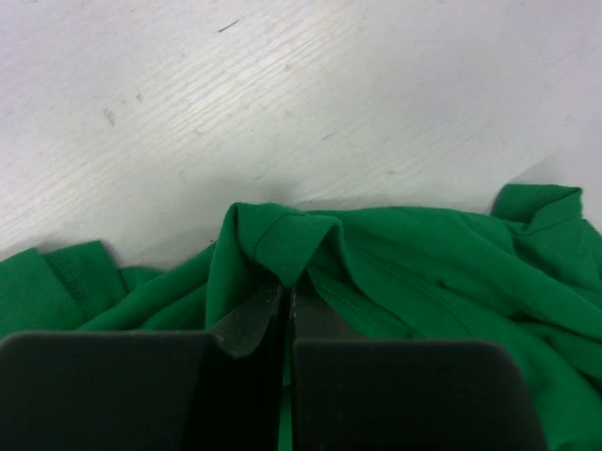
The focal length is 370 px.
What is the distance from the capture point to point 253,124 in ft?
0.545

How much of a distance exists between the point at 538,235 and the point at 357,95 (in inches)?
4.43

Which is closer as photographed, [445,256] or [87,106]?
[87,106]

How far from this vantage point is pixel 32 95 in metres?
0.147

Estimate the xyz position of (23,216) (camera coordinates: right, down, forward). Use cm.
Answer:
(-12.1, -0.5, 15.5)

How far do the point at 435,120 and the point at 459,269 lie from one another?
0.245ft

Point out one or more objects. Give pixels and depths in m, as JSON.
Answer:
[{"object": "crumpled green fabric t-shirt", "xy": [423, 272], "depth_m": 0.180}]

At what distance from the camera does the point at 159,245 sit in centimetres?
16.8

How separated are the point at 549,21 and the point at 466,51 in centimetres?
4.9

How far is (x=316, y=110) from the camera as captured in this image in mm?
171

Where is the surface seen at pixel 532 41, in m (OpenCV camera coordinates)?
(0.115, -0.095, 0.185)

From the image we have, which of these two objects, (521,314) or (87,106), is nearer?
(87,106)

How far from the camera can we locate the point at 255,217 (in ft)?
0.439

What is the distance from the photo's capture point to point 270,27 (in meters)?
0.160

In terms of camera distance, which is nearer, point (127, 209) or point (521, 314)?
point (127, 209)

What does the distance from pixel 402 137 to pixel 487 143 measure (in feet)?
0.159

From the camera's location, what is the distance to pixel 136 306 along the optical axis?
0.476 ft

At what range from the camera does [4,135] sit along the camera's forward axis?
148 millimetres
